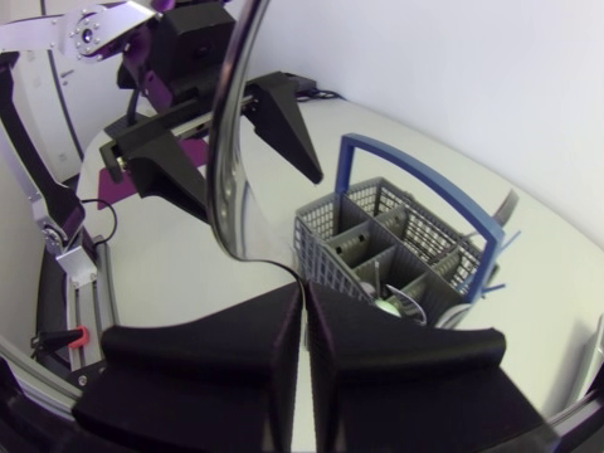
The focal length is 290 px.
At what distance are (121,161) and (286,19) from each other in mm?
1296

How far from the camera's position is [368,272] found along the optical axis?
1.028 feet

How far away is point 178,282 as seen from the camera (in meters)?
0.427

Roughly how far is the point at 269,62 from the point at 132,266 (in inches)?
51.96

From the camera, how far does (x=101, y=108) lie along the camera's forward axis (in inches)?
78.26

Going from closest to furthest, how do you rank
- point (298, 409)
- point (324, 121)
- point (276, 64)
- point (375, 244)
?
point (298, 409) → point (375, 244) → point (324, 121) → point (276, 64)

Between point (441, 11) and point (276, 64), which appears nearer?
point (441, 11)

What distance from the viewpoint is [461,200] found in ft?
0.685

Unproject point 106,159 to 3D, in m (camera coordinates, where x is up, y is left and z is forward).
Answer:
(0.040, 0.122, 0.144)

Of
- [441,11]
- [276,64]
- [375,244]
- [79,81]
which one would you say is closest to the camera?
[375,244]

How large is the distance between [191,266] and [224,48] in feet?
1.218

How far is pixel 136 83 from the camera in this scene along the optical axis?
0.614ft

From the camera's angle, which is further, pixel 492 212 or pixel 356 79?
pixel 356 79

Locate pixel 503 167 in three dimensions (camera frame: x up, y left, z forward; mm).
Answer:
(148, -531, 606)

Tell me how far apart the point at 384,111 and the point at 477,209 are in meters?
0.795

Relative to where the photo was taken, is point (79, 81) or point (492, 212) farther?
point (79, 81)

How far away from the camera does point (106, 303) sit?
0.350 metres

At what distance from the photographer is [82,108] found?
1.882 metres

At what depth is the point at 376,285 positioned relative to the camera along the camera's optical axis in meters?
0.347

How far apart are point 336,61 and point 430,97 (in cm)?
43.2

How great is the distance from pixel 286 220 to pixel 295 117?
1.104ft

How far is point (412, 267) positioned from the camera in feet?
0.992

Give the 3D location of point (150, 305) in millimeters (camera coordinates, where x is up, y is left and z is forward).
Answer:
(-126, 238, 393)
